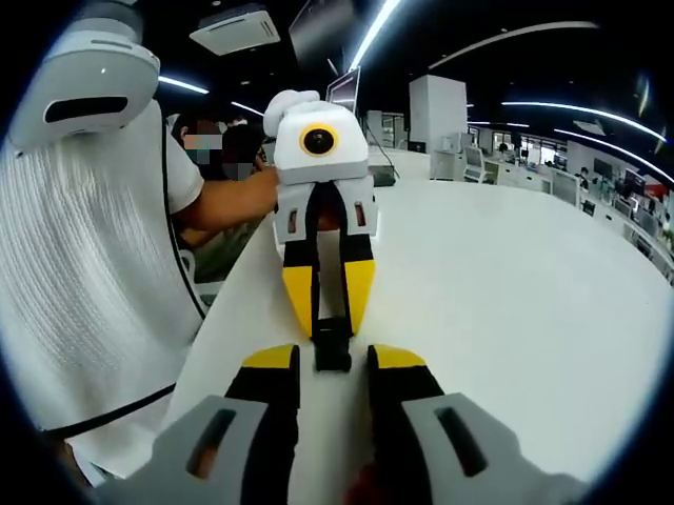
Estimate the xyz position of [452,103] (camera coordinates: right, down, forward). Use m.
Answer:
(2.393, -3.051, 3.378)

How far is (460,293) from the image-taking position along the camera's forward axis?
0.176 meters

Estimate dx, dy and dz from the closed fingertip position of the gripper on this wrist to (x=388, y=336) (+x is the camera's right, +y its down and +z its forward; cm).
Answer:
(2.5, 0.2, 1.6)

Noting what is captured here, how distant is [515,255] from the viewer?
22.4 cm

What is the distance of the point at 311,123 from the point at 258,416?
6.72 inches

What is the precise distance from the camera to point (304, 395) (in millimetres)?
107

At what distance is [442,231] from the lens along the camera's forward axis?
293mm

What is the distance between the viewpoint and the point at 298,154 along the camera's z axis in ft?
0.527

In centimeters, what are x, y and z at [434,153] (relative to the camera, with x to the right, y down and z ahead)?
(195.3, -196.3, 381.5)

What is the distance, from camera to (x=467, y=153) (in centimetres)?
274.1

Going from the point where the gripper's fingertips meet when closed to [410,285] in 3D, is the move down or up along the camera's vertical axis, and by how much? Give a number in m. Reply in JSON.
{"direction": "up", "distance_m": 0.025}

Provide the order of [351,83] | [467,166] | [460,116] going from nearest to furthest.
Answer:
[351,83]
[467,166]
[460,116]

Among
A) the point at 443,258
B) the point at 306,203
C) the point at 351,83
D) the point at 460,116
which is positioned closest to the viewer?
the point at 306,203

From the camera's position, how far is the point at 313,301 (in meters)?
0.148

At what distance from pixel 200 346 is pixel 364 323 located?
0.410 ft

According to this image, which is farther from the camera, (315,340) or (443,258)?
(443,258)

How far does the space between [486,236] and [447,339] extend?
0.718 feet

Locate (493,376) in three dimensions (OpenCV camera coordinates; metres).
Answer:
(0.100, 0.079, 0.099)

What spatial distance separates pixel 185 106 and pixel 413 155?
4.579 m

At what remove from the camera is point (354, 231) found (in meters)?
0.169

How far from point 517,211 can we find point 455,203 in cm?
16.8

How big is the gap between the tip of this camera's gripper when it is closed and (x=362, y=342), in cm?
1.6

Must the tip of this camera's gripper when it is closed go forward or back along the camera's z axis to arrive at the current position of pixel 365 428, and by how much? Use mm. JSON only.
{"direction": "back", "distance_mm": 41}

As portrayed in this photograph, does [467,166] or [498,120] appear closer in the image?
[467,166]

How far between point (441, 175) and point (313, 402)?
453.8 cm

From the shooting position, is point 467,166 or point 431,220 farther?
point 467,166

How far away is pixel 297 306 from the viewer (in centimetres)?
14.4
